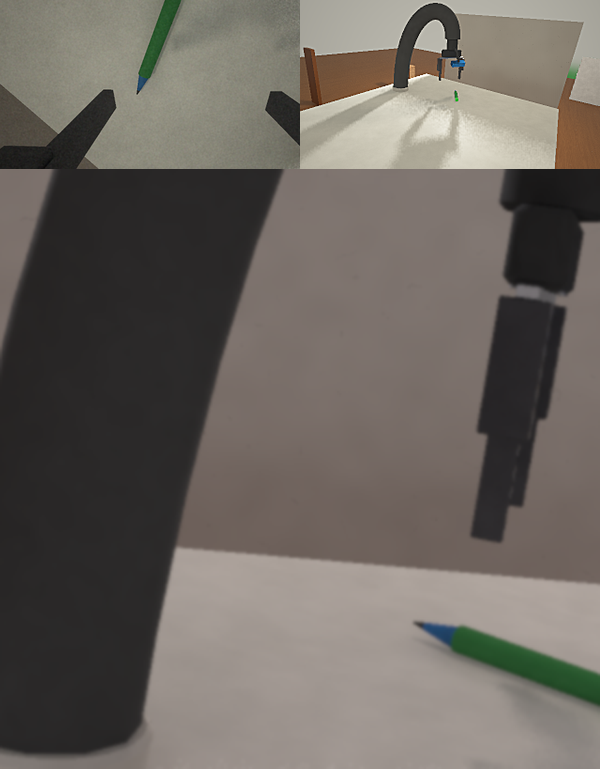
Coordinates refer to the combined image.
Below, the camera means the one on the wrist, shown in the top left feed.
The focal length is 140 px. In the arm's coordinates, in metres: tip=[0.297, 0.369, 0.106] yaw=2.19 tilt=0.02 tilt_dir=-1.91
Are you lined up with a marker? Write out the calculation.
Marker: at (161, 31)
Going straight down, the gripper lands at: (183, 63)
Error right in the image ≈ -0.026 m
Error up in the image ≈ 0.042 m
Image right, in the arm's axes = (cos(yaw), sin(yaw)) = (cos(2.19), sin(2.19)) = (-0.580, 0.814)
Image up, in the arm's axes = (-sin(yaw), cos(yaw)) = (-0.814, -0.580)
Move = error right · image right + error up · image up = -0.026 · (-0.580, 0.814) + 0.042 · (-0.814, -0.580) = (-0.019, -0.046) m
New position = tip + move = (0.297, 0.369) + (-0.019, -0.046) = (0.278, 0.323) m
Length of the move = √((-0.019)² + (-0.046)²) = 0.050 m
Lined up (within 0.02 m)? 0.050 ≥ 0.02, so no
